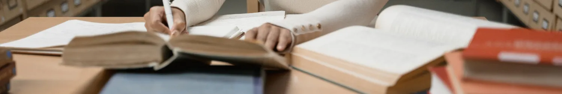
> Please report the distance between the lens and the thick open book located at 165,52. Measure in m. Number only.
1.194
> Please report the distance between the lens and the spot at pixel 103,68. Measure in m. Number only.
1.194
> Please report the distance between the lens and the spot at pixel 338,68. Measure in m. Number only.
1.228
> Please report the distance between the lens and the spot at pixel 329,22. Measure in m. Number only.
1.620
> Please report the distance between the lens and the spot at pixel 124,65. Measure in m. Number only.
1.174
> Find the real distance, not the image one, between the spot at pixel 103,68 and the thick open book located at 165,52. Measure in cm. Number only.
11.1
